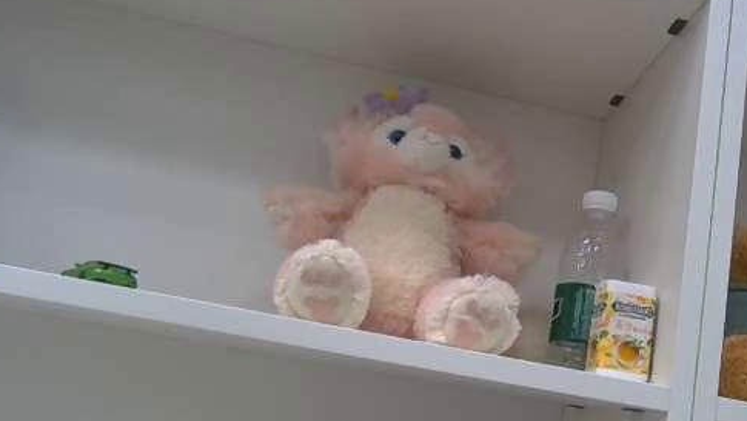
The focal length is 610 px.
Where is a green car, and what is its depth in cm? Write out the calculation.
Pixel: (94, 267)
Edge pixels: (74, 266), (135, 277)
Apparent span = √((135 − 74)² + (277 − 266)²) = 62 px
Physical span ≈ 4.8 cm
Distance from the camera = focal length × physical span ÷ apparent span = 610 × 4.8 ÷ 62 = 47.2 cm
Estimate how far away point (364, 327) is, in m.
0.504
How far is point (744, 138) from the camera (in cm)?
70.3
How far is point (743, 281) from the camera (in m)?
0.618
